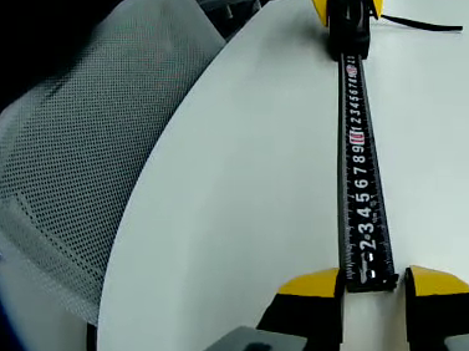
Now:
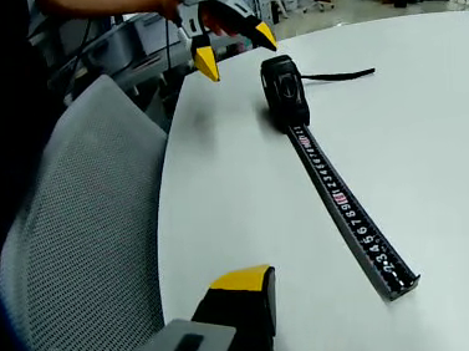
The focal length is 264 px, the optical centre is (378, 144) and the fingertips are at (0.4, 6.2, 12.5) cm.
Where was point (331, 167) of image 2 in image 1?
[365, 102]
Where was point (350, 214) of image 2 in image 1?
[358, 159]
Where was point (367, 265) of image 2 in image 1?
[342, 232]
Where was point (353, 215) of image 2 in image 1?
[361, 162]
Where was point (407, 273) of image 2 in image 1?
[386, 263]
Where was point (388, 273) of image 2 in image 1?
[362, 252]
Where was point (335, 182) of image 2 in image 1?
[361, 119]
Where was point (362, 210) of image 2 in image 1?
[374, 159]
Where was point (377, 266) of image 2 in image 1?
[352, 238]
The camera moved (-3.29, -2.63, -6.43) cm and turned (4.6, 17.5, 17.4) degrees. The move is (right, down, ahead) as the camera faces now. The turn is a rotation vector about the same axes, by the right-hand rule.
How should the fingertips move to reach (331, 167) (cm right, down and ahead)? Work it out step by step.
In image 1: (365, 102)
Lens distortion: small
Corrected for the turn = (365, 102) rotated by (-4.6, -17.5, -17.4) degrees = (272, 140)
Disparity in x = 272 - 331 = -59 px
Pixels from centre = 272 - 378 = -106 px
Depth = (focal length * move right - pixels from centre * move ahead) / disparity = (264 * (-3.29) - (-106) * (-6.43)) / (-59) = (-868.56 - 681.58) / (-59) = -1550.14 / (-59) = 26.3 cm
Right of the camera = (x - centre x) * depth / focal length = (331 - 378) * 26.3 / 264 = -4.7 cm
Down from the camera = (y - centre y) * depth / focal length = (167 - 144) * 26.3 / 264 = 2.3 cm
From the fingertips = (right, down, depth) - fingertips = (-4.7, 2.3, 26.3) - (0.4, 6.2, 12.5) = (-5.1, -3.9, 13.8) cm
If I closed now, would that point be between the fingertips? no
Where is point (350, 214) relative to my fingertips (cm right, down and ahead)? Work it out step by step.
In image 1: (358, 159)
Lens distortion: small
Corrected for the turn = (358, 159) rotated by (-4.6, -17.5, -17.4) degrees = (282, 201)
Disparity in x = 282 - 350 = -68 px
Pixels from centre = 282 - 378 = -96 px
Depth = (focal length * move right - pixels from centre * move ahead) / disparity = (264 * (-3.29) - (-96) * (-6.43)) / (-68) = (-868.56 - 617.28) / (-68) = -1485.84 / (-68) = 21.9 cm
Right of the camera ≈ -2.4 cm
Down from the camera ≈ 6.0 cm
From the fingertips = (right, down, depth) - fingertips = (-2.4, 6.0, 21.9) - (0.4, 6.2, 12.5) = (-2.8, -0.2, 9.4) cm
If I closed now, would that point be between the fingertips? no
